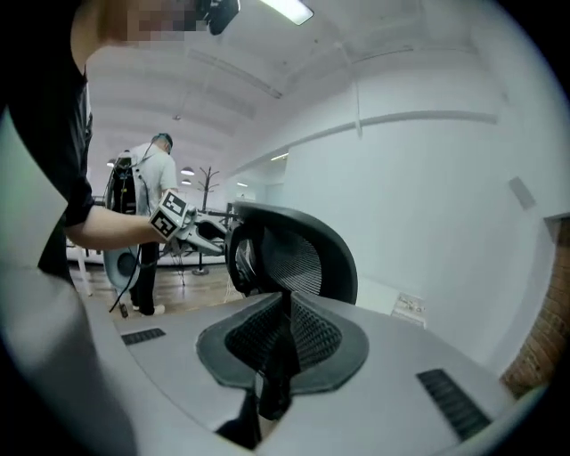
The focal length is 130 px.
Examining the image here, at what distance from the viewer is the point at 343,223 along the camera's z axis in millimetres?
1189

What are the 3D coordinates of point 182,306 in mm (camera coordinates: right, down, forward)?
(-1224, 945, 1197)

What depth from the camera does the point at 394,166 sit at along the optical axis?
33.20 inches

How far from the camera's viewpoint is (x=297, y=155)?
1702 mm

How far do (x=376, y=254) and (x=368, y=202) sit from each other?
1.412 ft

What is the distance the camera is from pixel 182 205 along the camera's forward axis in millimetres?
261

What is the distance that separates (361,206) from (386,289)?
2.280ft

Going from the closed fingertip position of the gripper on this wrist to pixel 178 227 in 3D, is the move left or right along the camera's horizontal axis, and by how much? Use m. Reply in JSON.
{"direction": "left", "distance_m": 0.221}

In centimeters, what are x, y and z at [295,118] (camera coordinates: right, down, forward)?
(13.1, -164.6, 171.5)

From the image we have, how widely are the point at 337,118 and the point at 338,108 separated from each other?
149 mm

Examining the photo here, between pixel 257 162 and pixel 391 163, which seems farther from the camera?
pixel 257 162

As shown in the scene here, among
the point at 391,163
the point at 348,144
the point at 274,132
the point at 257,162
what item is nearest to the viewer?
the point at 391,163

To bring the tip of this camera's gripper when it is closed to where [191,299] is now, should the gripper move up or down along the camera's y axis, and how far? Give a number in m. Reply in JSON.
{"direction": "down", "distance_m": 0.881}

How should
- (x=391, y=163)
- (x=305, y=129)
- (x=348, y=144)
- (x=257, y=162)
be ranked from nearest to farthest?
(x=391, y=163), (x=348, y=144), (x=305, y=129), (x=257, y=162)

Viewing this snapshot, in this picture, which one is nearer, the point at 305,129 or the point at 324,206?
the point at 324,206

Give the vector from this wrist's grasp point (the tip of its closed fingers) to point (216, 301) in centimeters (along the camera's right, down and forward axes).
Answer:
(-89.1, 91.7, 137.9)

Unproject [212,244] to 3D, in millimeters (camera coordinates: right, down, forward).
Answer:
(-183, 45, 305)

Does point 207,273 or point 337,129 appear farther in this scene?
point 207,273

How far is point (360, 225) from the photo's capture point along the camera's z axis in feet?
3.501

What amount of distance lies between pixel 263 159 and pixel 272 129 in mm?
607

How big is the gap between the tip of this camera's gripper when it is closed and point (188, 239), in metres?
0.277

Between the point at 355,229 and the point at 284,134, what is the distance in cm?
177.9

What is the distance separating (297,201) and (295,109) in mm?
1528

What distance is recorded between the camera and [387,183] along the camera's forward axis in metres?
0.894

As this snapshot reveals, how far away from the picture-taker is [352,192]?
3.711ft

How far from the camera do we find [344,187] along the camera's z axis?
3.911 ft

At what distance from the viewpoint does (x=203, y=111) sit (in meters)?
2.626
